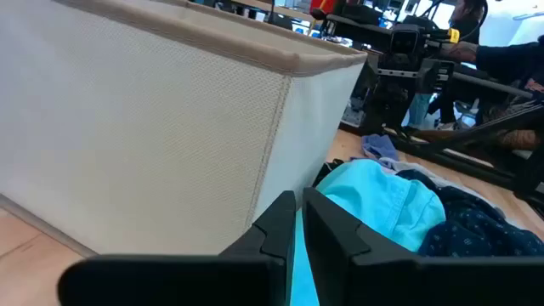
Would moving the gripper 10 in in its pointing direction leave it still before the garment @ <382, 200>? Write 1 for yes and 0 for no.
0
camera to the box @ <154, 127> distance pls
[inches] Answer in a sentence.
The box @ <154, 127> has a depth from the camera of 6.3 in.
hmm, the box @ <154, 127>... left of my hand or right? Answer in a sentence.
Measured against the claw, the box @ <154, 127> lies left.
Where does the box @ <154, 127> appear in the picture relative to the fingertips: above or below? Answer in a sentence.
In the picture, the box @ <154, 127> is above the fingertips.
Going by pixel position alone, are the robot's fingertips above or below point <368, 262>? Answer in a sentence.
In the photo, the robot's fingertips are above point <368, 262>.
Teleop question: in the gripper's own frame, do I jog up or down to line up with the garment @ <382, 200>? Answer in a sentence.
For pointing at the garment @ <382, 200>, the required vertical shift in the end effector's frame is down.
